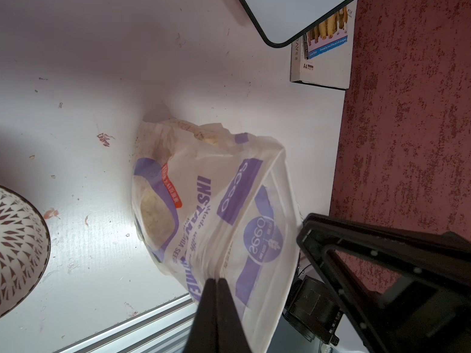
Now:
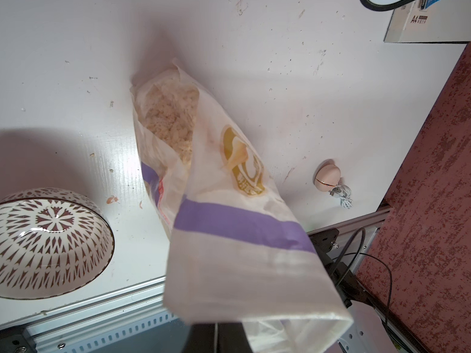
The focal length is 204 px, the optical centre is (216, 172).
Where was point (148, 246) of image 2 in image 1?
[94, 280]
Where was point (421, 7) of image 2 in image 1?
[306, 58]
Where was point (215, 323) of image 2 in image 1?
on the gripper
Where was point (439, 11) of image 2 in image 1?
[319, 63]
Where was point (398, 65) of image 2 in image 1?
[305, 100]
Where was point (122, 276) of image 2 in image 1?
[55, 331]
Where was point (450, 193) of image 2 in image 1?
[374, 201]
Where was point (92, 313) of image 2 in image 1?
out of view
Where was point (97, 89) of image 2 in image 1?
[47, 90]
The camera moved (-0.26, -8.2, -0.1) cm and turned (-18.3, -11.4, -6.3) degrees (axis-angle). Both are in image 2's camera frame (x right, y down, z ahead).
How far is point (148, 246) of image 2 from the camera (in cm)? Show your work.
In image 1: (94, 280)
Lens distortion: small, but non-square pixels can throw off triangulation
Depth ~ 30.4 cm
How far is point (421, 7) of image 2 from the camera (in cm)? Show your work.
In image 1: (306, 58)
Lens distortion: small, but non-square pixels can throw off triangulation
Depth ~ 26.5 cm
